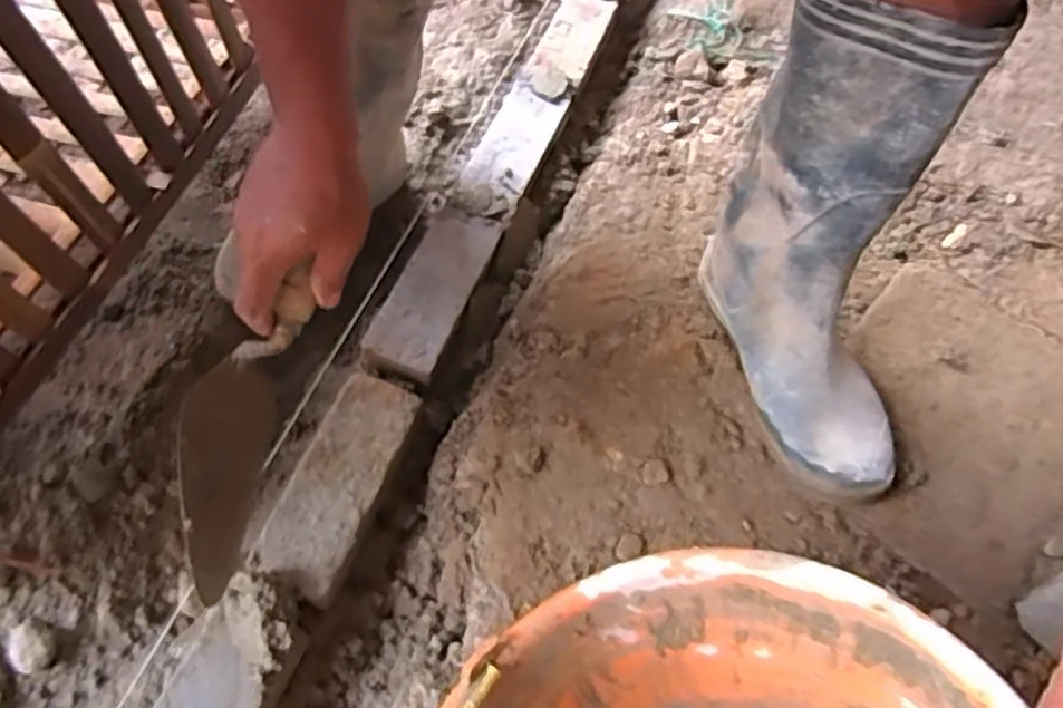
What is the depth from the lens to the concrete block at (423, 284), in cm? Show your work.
Edge pixels: (471, 214), (387, 374)
Real size parallel to the image plane ≈ 18.8 cm
Size in pixels = sqrt((471 - 387)^2 + (374 - 214)^2) = 181 px
Focal length ≈ 740 px
Depth = focal length * real size / size in pixels = 740 * 18.8 / 181 = 76.9 cm
